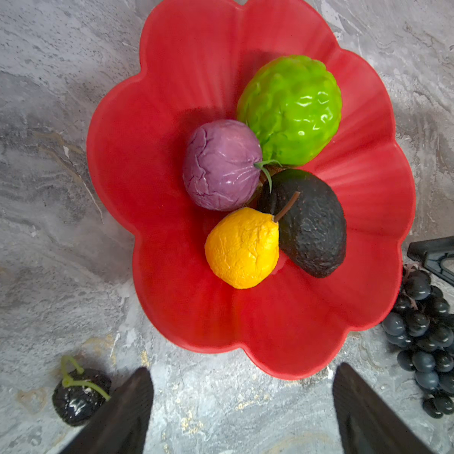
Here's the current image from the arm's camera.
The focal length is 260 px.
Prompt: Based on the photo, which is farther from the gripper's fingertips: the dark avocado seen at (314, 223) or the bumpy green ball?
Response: The bumpy green ball

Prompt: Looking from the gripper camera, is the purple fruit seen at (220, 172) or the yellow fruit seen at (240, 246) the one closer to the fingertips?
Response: The yellow fruit

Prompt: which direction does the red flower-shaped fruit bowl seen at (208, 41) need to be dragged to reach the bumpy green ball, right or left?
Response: Right

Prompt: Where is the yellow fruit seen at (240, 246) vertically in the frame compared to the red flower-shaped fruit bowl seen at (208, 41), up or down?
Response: Down

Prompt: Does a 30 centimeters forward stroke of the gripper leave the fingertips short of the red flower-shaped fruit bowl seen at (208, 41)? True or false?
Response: False

